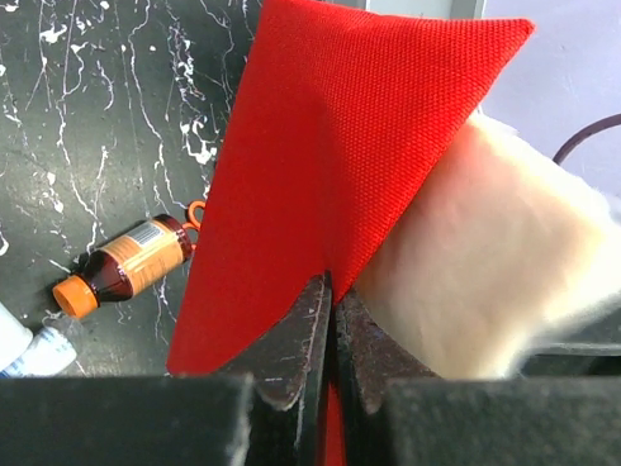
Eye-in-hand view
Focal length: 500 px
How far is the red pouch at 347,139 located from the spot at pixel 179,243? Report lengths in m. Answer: About 0.284 m.
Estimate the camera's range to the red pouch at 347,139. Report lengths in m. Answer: I'd say 0.141 m.
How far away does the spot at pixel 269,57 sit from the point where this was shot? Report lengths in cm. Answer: 17.9 cm.
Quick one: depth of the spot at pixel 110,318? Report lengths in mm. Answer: Roughly 402 mm from the viewpoint.
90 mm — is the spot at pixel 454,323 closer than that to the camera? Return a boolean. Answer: False
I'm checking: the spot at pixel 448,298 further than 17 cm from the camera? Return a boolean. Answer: False
